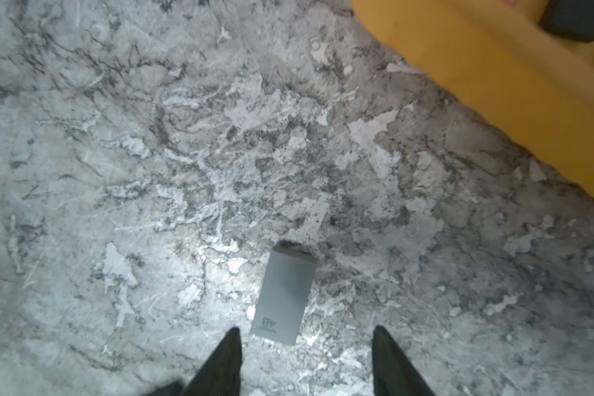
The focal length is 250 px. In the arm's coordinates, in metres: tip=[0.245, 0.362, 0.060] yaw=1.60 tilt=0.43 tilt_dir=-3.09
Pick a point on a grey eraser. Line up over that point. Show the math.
Grey eraser: at (285, 287)
Where the gripper would land: (311, 300)
Offset right in the image ≈ -0.014 m
Offset up in the image ≈ 0.007 m
Image right, in the arm's axes = (cos(yaw), sin(yaw)) = (cos(1.60), sin(1.60)) = (-0.029, 1.000)
Image up, in the arm's axes = (-sin(yaw), cos(yaw)) = (-1.000, -0.029)
Move = offset right × image right + offset up × image up = -0.014 × (-0.029, 1.000) + 0.007 × (-1.000, -0.029) = (-0.007, -0.014) m
Target = tip + move = (0.245, 0.362) + (-0.007, -0.014) = (0.238, 0.348) m
Distance to move = √((-0.007)² + (-0.014)²) = 0.016 m
Already lined up (within 0.02 m)? 0.016 < 0.02, so yes
